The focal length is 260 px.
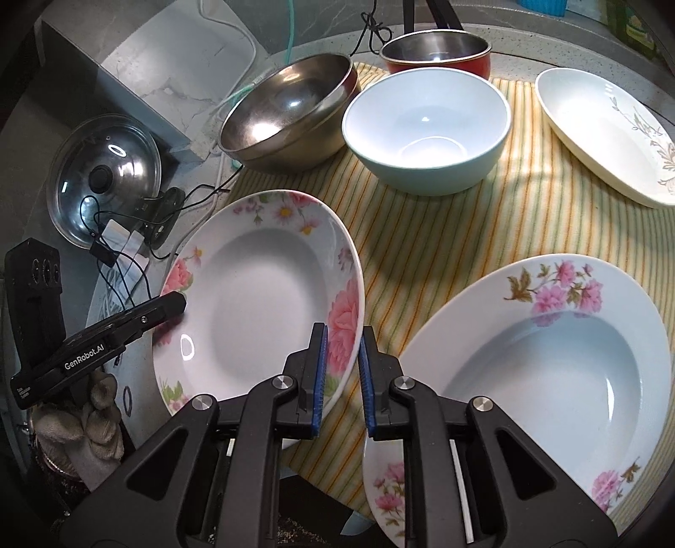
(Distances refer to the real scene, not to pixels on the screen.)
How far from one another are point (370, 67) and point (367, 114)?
22.1cm

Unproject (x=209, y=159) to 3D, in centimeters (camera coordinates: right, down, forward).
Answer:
(-25.0, -21.2, 43.4)

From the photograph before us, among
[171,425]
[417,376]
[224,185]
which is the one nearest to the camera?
[171,425]

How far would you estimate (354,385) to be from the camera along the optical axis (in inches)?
6.08

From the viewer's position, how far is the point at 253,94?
23.3 centimetres

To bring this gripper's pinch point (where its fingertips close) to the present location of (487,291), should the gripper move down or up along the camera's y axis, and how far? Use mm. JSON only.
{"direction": "up", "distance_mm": 24}

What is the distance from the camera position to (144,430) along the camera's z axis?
0.910ft

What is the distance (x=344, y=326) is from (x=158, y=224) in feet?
1.54

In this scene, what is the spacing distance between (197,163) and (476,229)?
20.83 inches

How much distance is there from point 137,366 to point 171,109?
1.542 feet

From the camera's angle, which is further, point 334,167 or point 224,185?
point 224,185

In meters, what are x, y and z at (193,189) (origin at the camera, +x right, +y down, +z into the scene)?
(-0.269, -0.146, 0.417)

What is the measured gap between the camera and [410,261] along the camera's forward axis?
6.54 inches

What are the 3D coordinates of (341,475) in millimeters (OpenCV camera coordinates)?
(3, 141, 135)

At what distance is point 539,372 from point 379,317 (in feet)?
0.35

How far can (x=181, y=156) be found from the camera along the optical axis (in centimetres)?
46.6

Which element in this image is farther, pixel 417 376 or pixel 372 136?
pixel 372 136

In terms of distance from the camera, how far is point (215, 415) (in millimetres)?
63

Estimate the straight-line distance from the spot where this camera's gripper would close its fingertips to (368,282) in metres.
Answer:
0.06

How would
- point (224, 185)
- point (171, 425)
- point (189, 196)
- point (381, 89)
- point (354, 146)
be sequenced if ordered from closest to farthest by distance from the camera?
point (171, 425), point (354, 146), point (381, 89), point (224, 185), point (189, 196)

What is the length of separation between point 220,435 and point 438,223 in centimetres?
16.8

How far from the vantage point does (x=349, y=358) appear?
0.348 feet

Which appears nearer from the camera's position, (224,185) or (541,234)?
(541,234)

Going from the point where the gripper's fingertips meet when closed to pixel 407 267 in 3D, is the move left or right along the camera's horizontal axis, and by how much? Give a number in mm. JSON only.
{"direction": "right", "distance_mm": 44}

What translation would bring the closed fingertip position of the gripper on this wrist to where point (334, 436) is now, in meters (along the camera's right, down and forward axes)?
(-0.003, 0.077, 0.019)

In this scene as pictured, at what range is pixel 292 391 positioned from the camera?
7.5 cm

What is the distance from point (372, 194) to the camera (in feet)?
0.65
